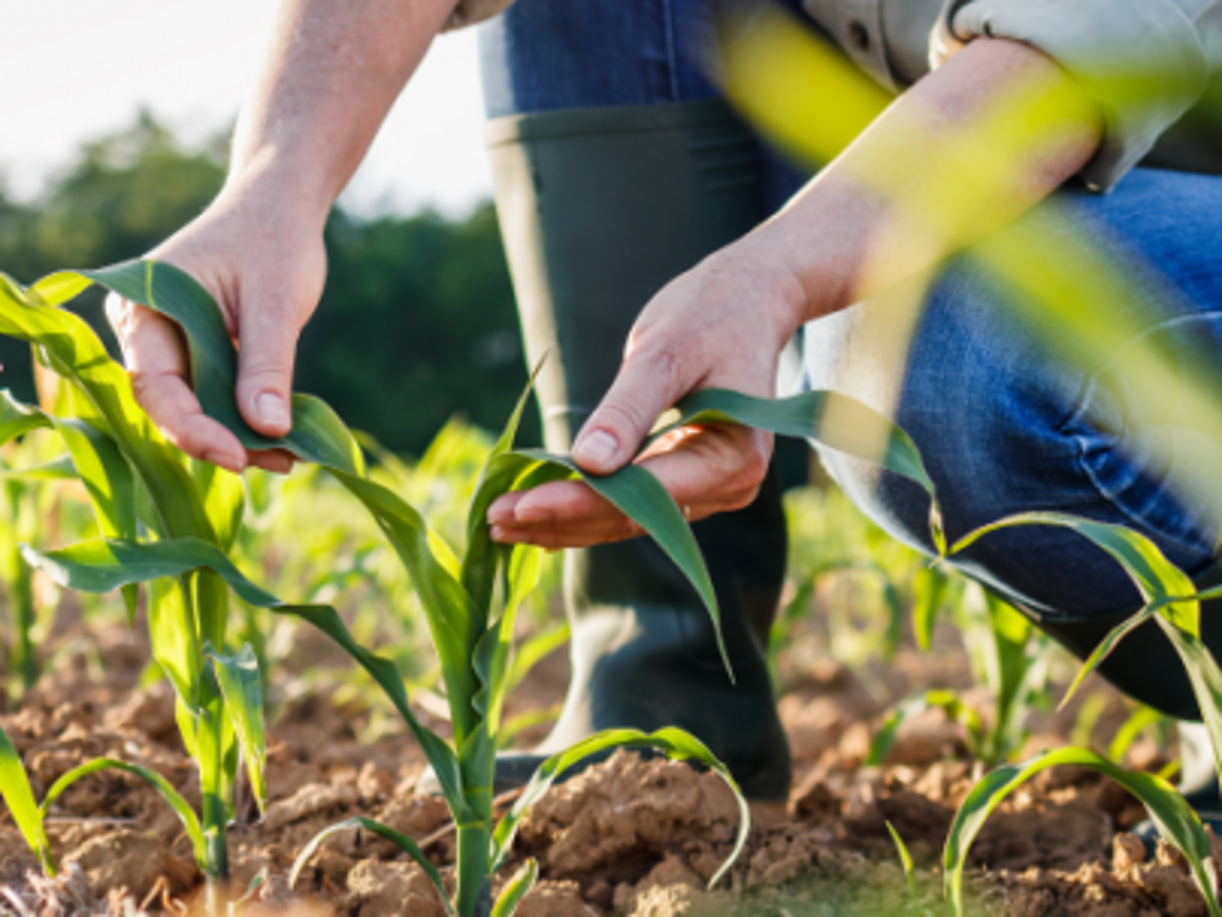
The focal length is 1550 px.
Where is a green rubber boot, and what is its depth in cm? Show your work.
Pixel: (579, 325)
Endpoints: (603, 113), (748, 797)
Size in pixels = sqrt((748 - 603)**2 + (797 - 113)**2) = 699 px
Actual size ~ 41.1 cm
Distance = focal length * actual size / size in pixels = 1550 * 41.1 / 699 = 91.1 cm
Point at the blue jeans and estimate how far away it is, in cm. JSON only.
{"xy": [1090, 419], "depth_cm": 74.6}
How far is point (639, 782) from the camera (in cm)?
72.7
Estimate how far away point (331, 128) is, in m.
0.71
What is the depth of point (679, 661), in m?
0.90
